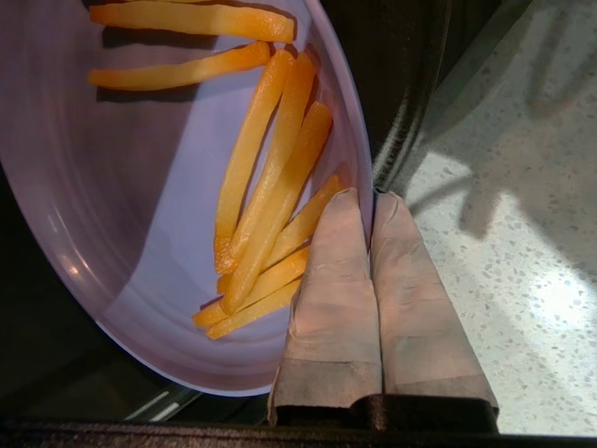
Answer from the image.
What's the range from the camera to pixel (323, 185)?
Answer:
Approximately 0.153 m.
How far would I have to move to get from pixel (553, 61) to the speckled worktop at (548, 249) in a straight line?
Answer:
The distance is about 0.085 m.
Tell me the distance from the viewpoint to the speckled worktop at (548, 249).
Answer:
0.183 m from the camera.
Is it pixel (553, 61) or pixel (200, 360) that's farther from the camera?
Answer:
pixel (200, 360)
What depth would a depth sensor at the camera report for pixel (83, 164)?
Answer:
Approximately 0.220 m.
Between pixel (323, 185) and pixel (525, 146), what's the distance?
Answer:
Roughly 0.101 m in a straight line.
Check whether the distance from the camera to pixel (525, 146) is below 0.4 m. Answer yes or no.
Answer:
Yes
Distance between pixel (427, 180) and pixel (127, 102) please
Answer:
Close to 0.160 m.
